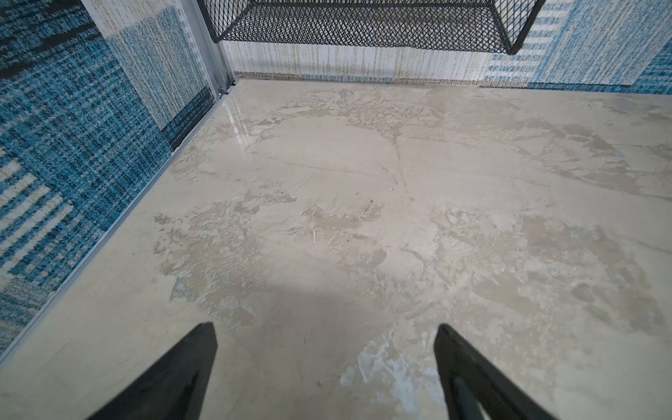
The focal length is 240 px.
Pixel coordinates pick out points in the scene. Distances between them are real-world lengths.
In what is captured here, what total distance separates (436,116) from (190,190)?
30.9cm

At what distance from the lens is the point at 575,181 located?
0.228m

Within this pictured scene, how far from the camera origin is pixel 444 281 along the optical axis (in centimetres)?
17.7

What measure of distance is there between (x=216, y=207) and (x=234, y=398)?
0.495 ft

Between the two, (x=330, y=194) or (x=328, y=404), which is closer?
(x=328, y=404)

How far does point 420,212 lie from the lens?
216 millimetres

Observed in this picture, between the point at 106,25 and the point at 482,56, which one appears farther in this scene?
the point at 482,56

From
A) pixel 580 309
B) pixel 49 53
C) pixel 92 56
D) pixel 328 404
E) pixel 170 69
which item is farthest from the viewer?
pixel 170 69

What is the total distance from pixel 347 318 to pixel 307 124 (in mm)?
230

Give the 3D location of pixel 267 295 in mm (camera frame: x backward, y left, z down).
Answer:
(-178, 42, 65)

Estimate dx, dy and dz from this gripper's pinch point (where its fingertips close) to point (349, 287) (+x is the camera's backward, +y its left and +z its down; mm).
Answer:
(-84, -20, 9)

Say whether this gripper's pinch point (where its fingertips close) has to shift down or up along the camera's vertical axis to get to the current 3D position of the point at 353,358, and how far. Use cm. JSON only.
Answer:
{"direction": "down", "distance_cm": 4.2}

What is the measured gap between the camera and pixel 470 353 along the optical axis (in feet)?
0.242

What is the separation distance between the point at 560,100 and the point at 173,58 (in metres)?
0.544

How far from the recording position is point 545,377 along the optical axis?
0.458 ft

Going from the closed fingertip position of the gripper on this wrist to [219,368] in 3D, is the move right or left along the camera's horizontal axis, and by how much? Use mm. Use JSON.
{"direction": "left", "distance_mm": 66}

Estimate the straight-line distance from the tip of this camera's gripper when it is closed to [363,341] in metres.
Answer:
0.076

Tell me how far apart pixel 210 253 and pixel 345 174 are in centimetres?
14.8

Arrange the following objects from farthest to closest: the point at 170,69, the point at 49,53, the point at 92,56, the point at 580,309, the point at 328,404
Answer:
the point at 170,69 → the point at 92,56 → the point at 49,53 → the point at 580,309 → the point at 328,404

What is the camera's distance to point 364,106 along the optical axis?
1.086 feet

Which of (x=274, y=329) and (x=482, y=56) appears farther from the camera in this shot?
(x=482, y=56)

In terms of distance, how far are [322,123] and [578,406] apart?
0.308 m

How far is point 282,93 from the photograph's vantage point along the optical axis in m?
0.365

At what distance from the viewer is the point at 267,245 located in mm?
204

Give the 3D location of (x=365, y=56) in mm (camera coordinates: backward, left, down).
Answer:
(-369, -65, -215)

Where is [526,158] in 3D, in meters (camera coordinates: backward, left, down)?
(-0.251, -0.217, -0.045)

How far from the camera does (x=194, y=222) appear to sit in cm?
22.5
